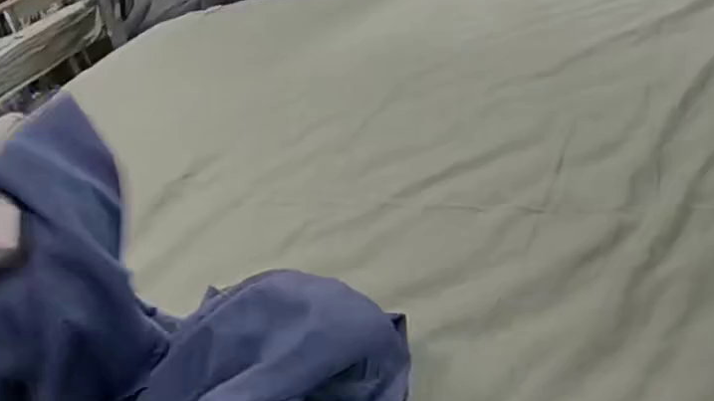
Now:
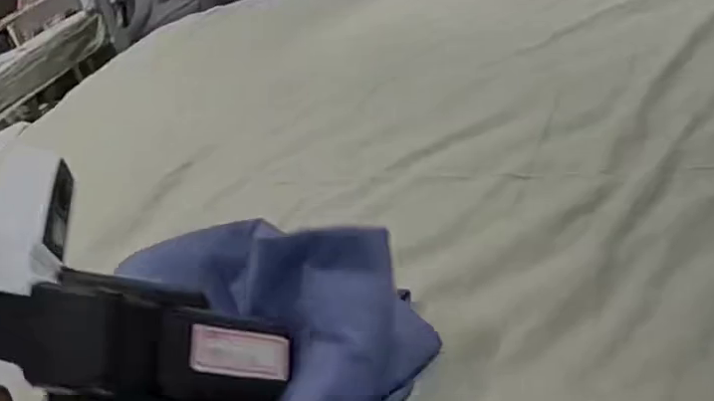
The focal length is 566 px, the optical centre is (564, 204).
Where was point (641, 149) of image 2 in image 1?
[657, 186]
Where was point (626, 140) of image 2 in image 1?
[642, 176]
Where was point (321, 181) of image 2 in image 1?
[327, 202]
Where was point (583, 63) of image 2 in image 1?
[595, 90]
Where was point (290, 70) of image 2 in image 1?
[293, 79]
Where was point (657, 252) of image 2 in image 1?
[676, 295]
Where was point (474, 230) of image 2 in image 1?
[489, 264]
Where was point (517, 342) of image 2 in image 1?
[536, 386]
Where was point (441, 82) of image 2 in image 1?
[451, 102]
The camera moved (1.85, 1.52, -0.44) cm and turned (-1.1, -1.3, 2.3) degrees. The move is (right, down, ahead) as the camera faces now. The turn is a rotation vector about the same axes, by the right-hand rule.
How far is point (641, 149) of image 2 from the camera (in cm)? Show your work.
In image 1: (657, 186)
Lens distortion: small
Without the rotation = (657, 186) rotated by (1.1, 1.3, -2.3) degrees = (669, 171)
Parallax in x = 669 − 641 = 28 px
Pixels from centre = 669 − 564 = 105 px
Depth = (focal length × move right − pixels from centre × move ahead) ÷ parallax = (566 × 1.85 − 105 × (-0.44)) ÷ 28 = (1047.1 − (-46.2)) ÷ 28 = 1093.3 ÷ 28 = 39.0 cm
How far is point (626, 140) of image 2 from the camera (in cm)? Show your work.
In image 1: (642, 176)
Lens distortion: small
Without the rotation = (642, 176) rotated by (1.1, 1.3, -2.3) degrees = (654, 162)
Parallax in x = 654 − 626 = 28 px
Pixels from centre = 654 − 564 = 90 px
Depth = (focal length × move right − pixels from centre × move ahead) ÷ parallax = (566 × 1.85 − 90 × (-0.44)) ÷ 28 = (1047.1 − (-39.6)) ÷ 28 = 1086.7 ÷ 28 = 38.8 cm
